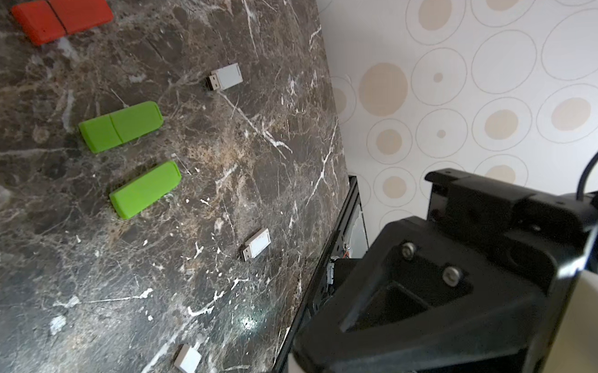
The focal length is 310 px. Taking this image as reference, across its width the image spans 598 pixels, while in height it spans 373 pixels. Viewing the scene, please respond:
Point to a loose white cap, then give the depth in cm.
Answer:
[189,361], 23.0 cm

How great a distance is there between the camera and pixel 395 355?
9.3cm

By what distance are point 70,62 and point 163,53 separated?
0.077 metres

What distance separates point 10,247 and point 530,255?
8.89 inches

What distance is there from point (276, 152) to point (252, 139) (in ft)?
0.195

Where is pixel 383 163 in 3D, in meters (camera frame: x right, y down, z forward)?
(0.208, -0.050, 0.766)

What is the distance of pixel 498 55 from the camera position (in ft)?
1.996

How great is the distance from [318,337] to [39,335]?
0.154 m

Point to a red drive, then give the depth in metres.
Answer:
[61,16], 0.177 metres

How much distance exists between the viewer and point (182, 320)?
238 mm

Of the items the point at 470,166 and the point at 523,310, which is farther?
the point at 470,166

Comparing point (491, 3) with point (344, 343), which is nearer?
point (344, 343)

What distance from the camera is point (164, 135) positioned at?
243 mm

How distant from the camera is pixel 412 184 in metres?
0.763

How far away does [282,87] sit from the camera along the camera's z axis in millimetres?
446

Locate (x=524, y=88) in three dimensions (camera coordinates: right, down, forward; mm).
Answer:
(436, -174, 614)

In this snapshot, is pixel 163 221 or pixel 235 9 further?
pixel 235 9

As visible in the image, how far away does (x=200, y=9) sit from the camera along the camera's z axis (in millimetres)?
300

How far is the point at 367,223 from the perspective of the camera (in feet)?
2.809
